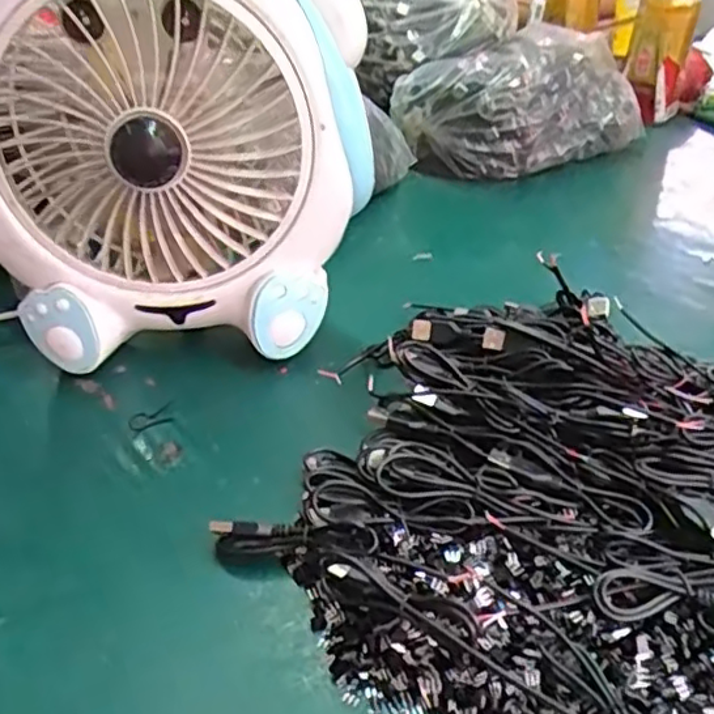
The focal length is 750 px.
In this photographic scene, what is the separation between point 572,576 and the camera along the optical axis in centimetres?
33.2

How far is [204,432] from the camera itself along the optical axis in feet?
1.479

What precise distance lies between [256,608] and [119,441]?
159 mm

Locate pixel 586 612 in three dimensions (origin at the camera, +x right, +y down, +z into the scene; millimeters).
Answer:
(97, 108, 316)

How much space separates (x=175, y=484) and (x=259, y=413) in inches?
2.78

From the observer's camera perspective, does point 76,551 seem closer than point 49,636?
No

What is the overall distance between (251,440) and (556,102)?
1.593ft

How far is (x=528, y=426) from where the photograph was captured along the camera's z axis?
15.52 inches

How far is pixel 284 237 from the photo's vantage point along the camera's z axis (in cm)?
46.2

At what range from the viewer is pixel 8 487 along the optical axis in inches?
16.42

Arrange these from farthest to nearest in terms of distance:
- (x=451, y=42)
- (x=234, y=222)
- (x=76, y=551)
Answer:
(x=451, y=42)
(x=234, y=222)
(x=76, y=551)

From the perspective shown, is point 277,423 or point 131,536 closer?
point 131,536

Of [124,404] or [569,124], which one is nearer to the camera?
[124,404]

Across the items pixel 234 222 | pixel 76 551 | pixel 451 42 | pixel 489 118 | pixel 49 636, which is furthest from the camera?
pixel 451 42

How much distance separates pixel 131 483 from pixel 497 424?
206 millimetres

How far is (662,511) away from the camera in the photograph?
347mm

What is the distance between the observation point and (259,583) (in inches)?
13.81

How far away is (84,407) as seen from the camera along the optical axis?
0.478 m

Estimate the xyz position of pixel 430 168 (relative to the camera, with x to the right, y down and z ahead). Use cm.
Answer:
(7.5, -19.3, 76.2)

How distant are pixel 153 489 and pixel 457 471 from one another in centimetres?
16.7

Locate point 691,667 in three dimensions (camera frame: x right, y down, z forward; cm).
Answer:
(13.4, 12.5, 30.1)

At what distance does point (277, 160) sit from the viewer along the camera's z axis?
0.455 m

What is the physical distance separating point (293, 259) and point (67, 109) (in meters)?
0.164
